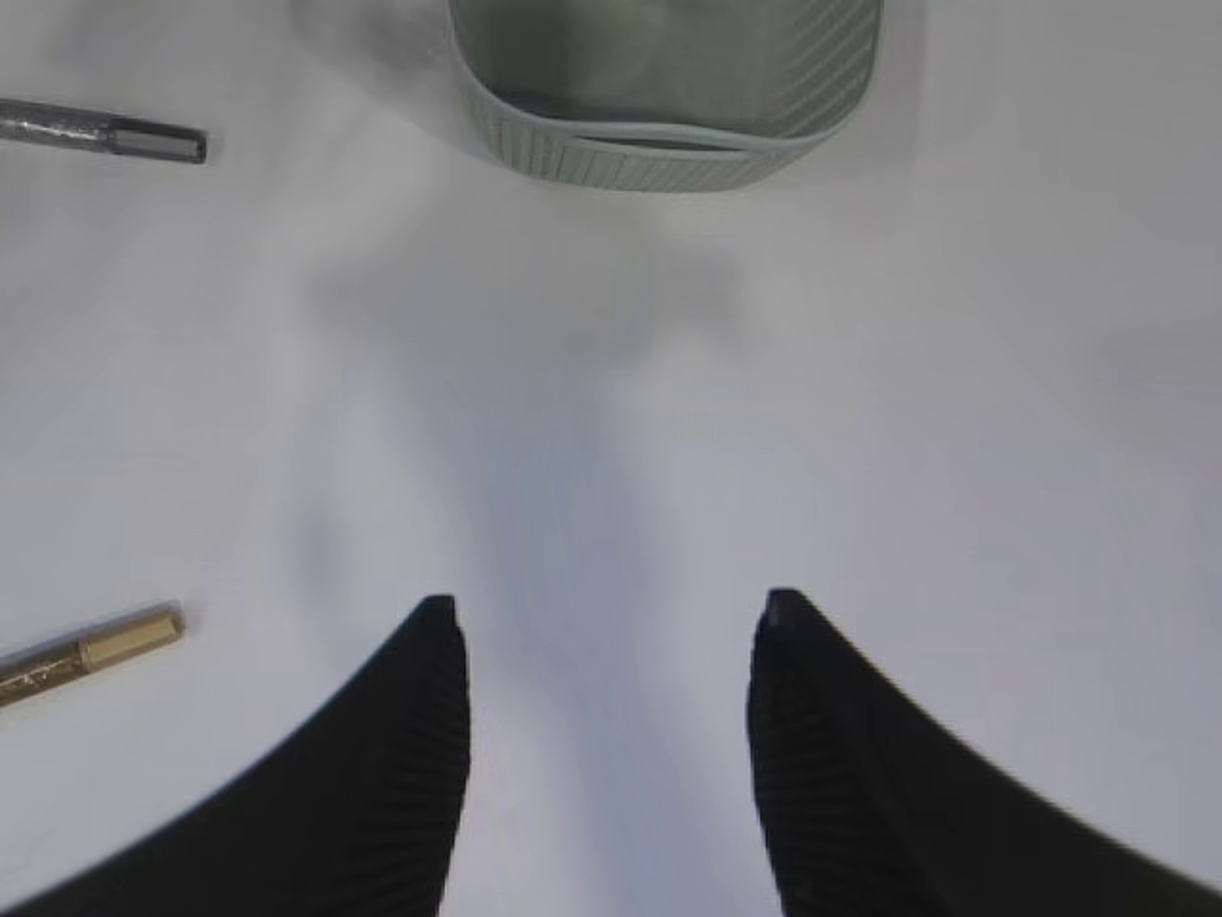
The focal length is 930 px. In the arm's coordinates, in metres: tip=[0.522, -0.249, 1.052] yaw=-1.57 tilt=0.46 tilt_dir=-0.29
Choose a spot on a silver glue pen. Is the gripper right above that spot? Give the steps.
Silver glue pen: pixel (104, 132)
Spot straight below the gripper: (504, 493)
Offset right in the picture ≈ -0.151 m
Offset up in the picture ≈ 0.140 m
Picture right, in the arm's axes = (cos(yaw), sin(yaw)) = (cos(-1.57), sin(-1.57)) = (0.001, -1.000)
Picture up, in the arm's axes = (-sin(yaw), cos(yaw)) = (1.000, 0.001)
Move = offset right × picture right + offset up × picture up = -0.151 × (0.001, -1.000) + 0.140 × (1.000, 0.001) = (0.140, 0.151) m
Goal = tip + move = (0.522, -0.249) + (0.140, 0.151) = (0.662, -0.098) m
Distance to move = √(0.140² + 0.151²) = 0.206 m
Lined up (within 0.02 m)? 0.206 ≥ 0.02, so no
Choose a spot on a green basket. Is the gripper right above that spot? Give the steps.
Green basket: pixel (657, 151)
Spot straight below the gripper: (504, 493)
Offset right in the picture ≈ 0.050 m
Offset up in the picture ≈ 0.121 m
Picture right, in the arm's axes = (cos(yaw), sin(yaw)) = (cos(-1.57), sin(-1.57)) = (0.001, -1.000)
Picture up, in the arm's axes = (-sin(yaw), cos(yaw)) = (1.000, 0.001)
Move = offset right × picture right + offset up × picture up = 0.050 × (0.001, -1.000) + 0.121 × (1.000, 0.001) = (0.121, -0.050) m
Goal = tip + move = (0.522, -0.249) + (0.121, -0.050) = (0.643, -0.299) m
Distance to move = √(0.121² + (-0.050)²) = 0.131 m
Lined up (within 0.02 m)? 0.131 ≥ 0.02, so no
